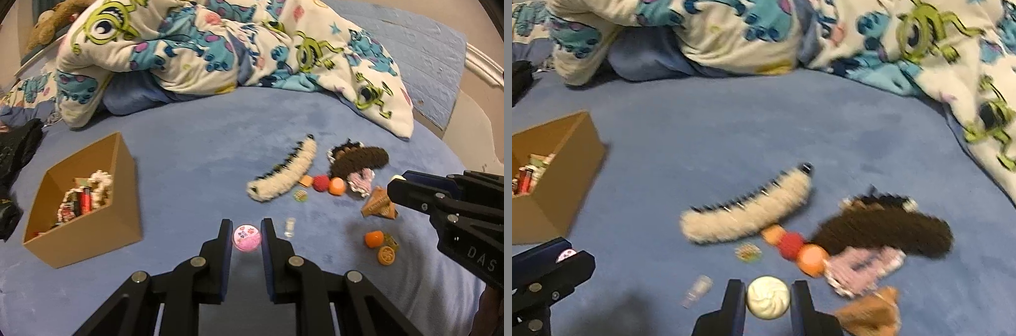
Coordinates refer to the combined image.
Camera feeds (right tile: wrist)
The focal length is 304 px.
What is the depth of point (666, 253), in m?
0.278
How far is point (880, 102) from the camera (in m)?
0.457
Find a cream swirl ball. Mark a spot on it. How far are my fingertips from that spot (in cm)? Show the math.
Where the fingertips would meet: at (768, 291), depth ≈ 12.9 cm
Cream swirl ball: at (768, 297), depth ≈ 11.7 cm
Ahead = object depth - fingertip depth = 11.7 - 12.9 = -1.2 cm
Right of the fingertips ≈ 0.0 cm
Down from the fingertips ≈ -0.1 cm
Distance = √(ahead² + right² + down²) = √((-1.2)² + 0.0² + (-0.1)²) = 1.2 cm
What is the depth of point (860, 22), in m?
0.503
